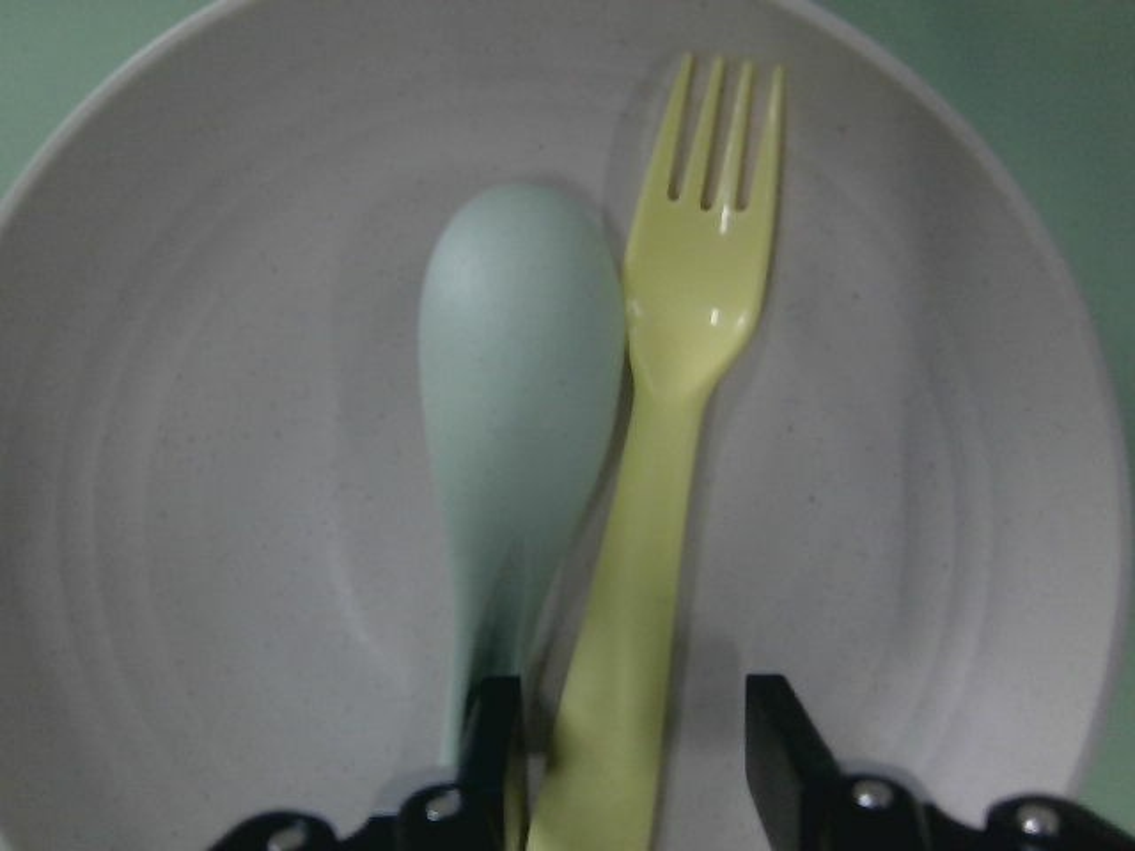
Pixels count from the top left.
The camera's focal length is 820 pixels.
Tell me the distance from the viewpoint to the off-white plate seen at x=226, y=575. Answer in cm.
It's 15.8 centimeters away.
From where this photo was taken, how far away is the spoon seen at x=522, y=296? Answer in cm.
14.4 centimeters from the camera.
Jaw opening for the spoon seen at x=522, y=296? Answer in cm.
The spoon seen at x=522, y=296: about 3.0 centimeters.
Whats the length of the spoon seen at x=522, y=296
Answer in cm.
around 9.1 centimeters
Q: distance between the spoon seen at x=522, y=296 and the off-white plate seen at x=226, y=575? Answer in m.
Around 0.079 meters.
